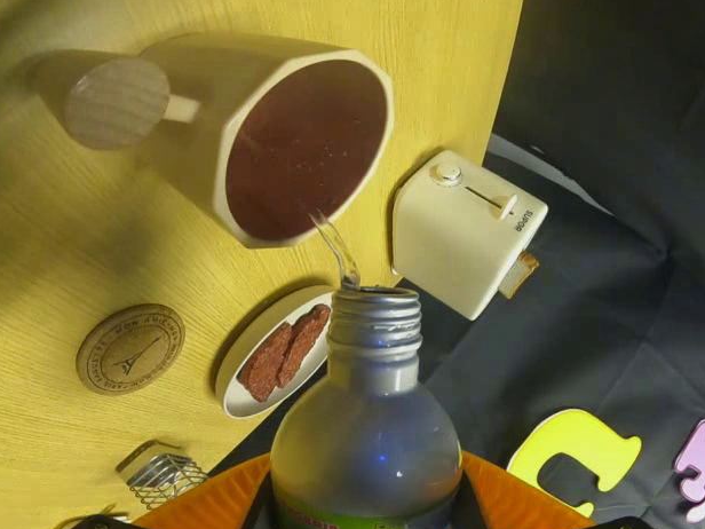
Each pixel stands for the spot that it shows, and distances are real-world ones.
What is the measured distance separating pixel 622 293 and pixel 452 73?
726 mm

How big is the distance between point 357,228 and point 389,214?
6.3 centimetres

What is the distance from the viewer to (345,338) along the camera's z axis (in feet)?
0.33

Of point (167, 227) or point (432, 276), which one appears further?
point (432, 276)

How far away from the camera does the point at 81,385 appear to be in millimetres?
203

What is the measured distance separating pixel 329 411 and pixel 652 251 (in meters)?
1.08

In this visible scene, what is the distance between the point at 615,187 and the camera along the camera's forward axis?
756mm

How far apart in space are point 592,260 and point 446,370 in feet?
1.60

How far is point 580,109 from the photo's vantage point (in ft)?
2.20

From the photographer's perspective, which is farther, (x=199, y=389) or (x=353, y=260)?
(x=353, y=260)

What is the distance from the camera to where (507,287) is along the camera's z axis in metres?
0.45

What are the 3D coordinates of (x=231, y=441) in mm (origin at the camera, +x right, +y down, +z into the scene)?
(-171, 273, 445)

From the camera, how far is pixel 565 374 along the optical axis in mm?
658

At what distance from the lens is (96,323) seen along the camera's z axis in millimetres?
198

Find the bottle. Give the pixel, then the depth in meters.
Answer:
[363,479], 0.083 meters

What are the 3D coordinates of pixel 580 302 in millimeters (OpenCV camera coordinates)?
(514, 85, 732)

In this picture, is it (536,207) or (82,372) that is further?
(536,207)

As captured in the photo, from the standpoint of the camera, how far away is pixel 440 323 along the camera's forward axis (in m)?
0.71

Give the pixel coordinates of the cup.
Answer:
[268, 140]
